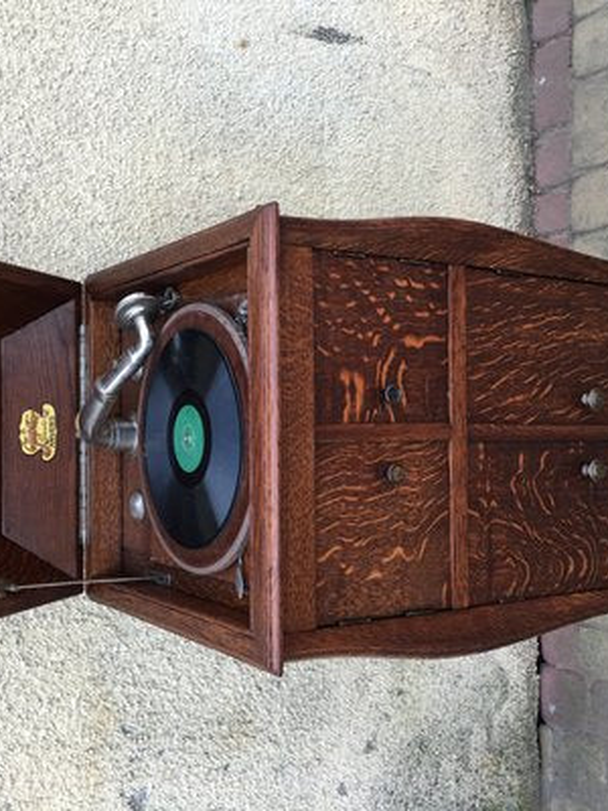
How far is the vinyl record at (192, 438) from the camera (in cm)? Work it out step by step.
Edge pixels: (195, 302), (193, 573)
True size: about 35.4 cm
Size in the image = sqrt((195 - 193)^2 + (573 - 302)^2) = 271 px
Focal length: about 960 px
Depth = focal length * true size / size in the image = 960 * 35.4 / 271 = 125.4 cm
